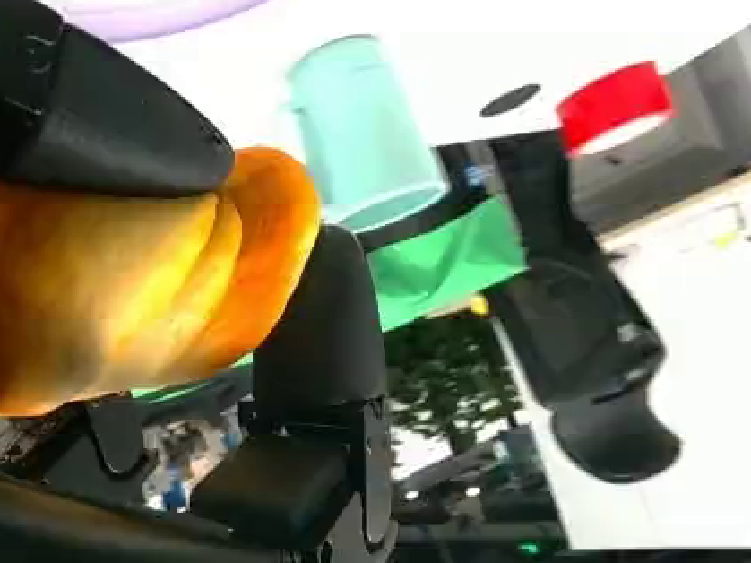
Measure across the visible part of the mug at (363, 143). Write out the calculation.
Actual span ≈ 11.1 cm
Endpoints: (324, 46), (395, 220)
Span in the image = √((395 − 324)² + (220 − 46)²) = 188 px
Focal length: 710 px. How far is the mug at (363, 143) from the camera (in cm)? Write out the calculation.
Depth = focal length × actual span / span in the image = 710 × 11.1 / 188 = 41.9 cm
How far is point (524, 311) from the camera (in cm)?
145.6
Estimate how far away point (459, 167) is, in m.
1.138
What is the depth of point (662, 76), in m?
0.622
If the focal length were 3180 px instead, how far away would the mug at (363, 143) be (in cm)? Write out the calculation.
Depth = focal length × actual span / span in the image = 3180 × 11.1 / 188 = 187.8 cm
